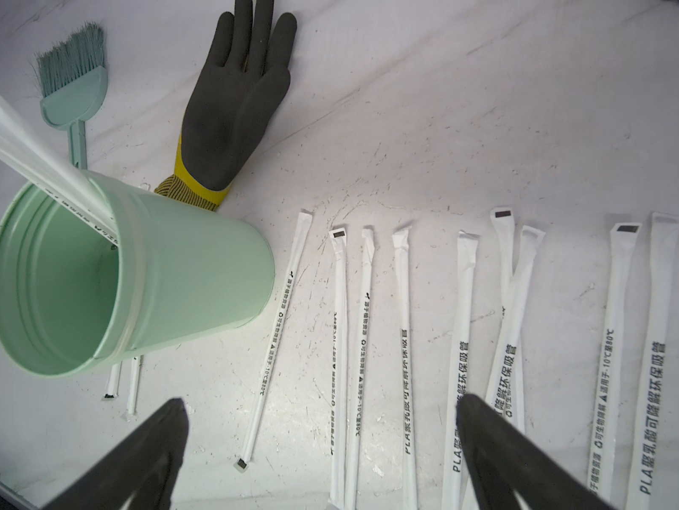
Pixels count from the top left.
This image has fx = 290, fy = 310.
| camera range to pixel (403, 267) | 24.3 cm. |
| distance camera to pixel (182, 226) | 17.0 cm. |
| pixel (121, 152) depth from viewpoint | 33.6 cm. |
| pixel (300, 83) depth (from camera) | 28.4 cm. |
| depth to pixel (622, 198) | 21.8 cm. |
